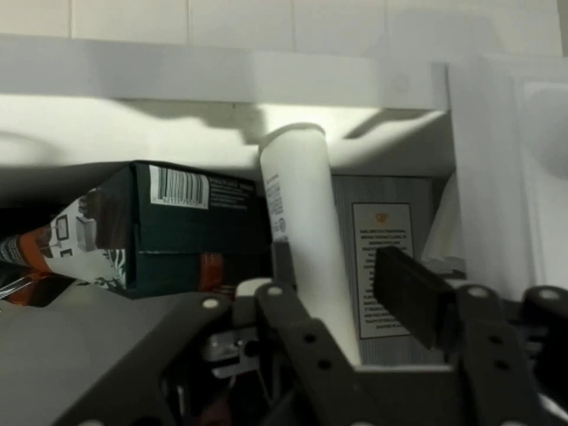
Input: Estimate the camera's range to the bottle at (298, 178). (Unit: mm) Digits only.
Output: 174
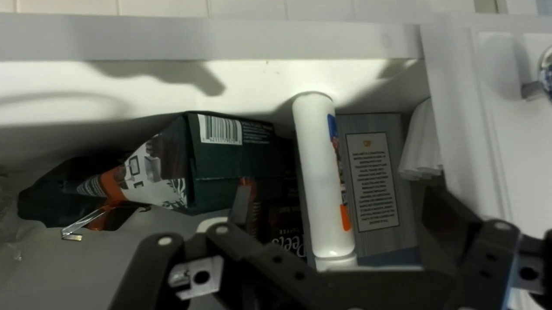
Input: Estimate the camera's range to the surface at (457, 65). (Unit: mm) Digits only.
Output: 145
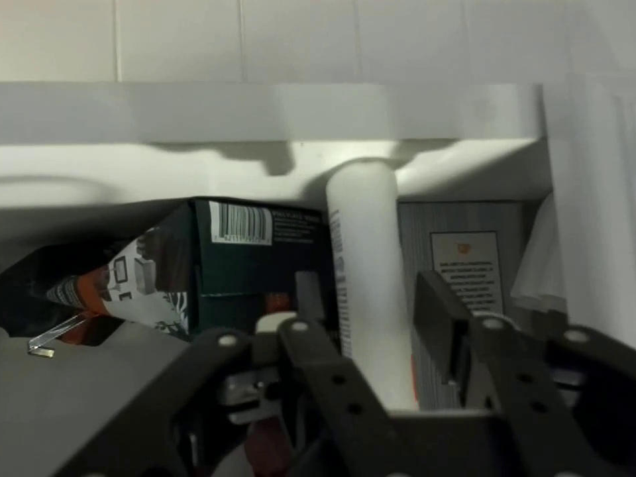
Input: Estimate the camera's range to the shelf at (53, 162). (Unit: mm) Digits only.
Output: 147
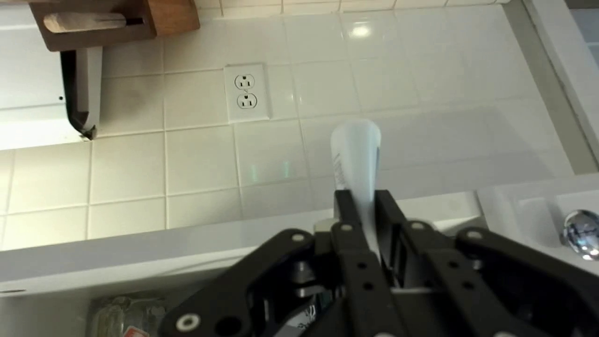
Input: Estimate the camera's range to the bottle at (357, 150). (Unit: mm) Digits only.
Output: 171
